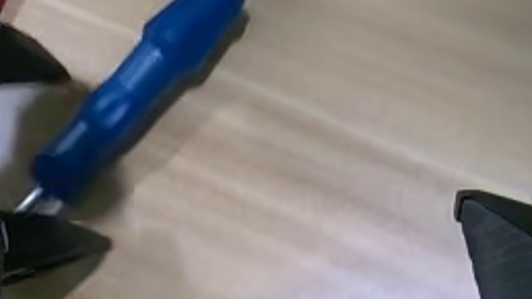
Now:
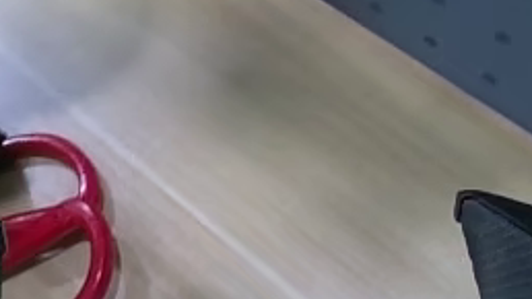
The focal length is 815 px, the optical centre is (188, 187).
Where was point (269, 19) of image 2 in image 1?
out of view
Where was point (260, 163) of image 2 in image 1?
out of view
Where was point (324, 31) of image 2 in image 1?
out of view
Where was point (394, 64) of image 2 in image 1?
out of view
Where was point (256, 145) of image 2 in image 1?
out of view
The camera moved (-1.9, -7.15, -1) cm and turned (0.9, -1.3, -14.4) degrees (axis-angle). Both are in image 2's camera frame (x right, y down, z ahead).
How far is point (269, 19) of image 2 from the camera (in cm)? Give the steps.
Match in image 1: out of view, so can't triangulate
Depth by eye ≈ 32.3 cm
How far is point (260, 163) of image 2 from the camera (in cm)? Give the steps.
Match in image 1: out of view, so can't triangulate
Depth by eye ≈ 30.0 cm
